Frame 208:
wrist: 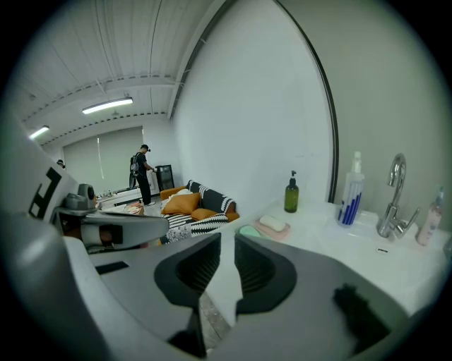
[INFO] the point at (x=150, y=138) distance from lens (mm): 2800
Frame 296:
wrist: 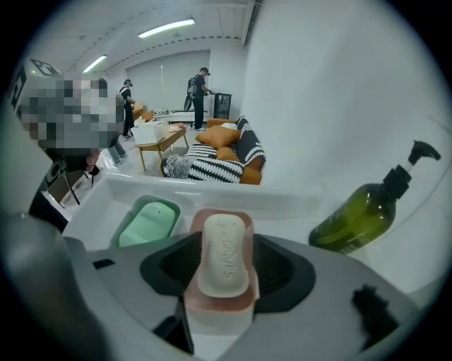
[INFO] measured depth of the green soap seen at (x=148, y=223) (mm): 112
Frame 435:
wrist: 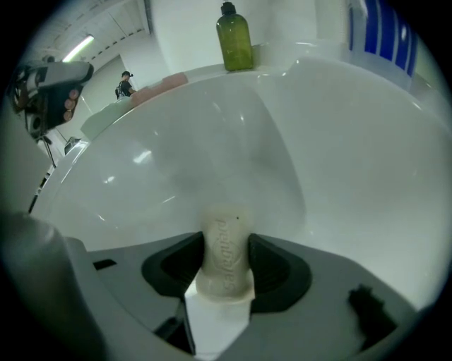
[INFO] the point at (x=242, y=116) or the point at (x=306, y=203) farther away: point at (x=242, y=116)
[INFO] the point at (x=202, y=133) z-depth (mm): 119
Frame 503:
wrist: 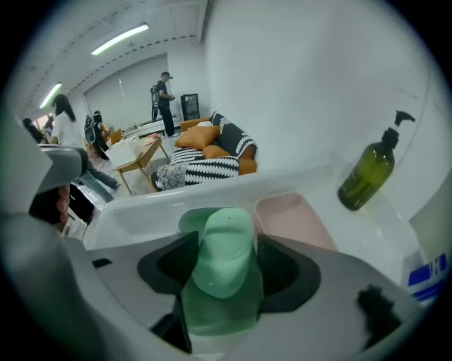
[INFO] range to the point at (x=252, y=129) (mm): 618
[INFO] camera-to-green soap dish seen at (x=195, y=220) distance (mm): 112
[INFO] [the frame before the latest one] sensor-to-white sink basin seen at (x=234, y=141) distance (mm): 127
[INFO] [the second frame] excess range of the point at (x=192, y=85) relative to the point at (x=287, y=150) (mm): 1569
